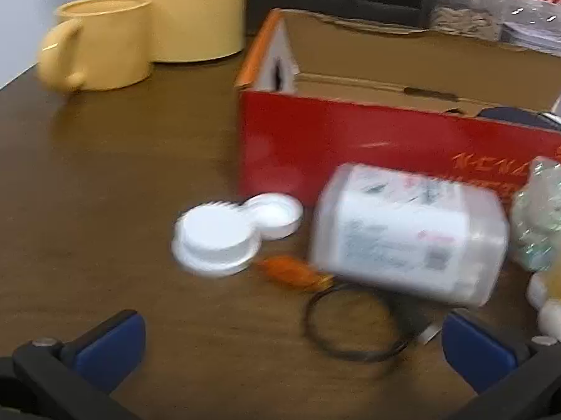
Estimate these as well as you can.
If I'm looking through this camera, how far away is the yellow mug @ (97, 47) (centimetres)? 38.2 centimetres
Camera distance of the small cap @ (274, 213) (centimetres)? 25.0 centimetres
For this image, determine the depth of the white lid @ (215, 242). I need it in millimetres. 218 millimetres
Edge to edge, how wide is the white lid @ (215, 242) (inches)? 1.7 inches
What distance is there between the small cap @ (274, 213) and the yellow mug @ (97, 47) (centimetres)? 25.9 centimetres
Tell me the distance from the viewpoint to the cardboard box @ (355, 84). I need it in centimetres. 45.3 centimetres
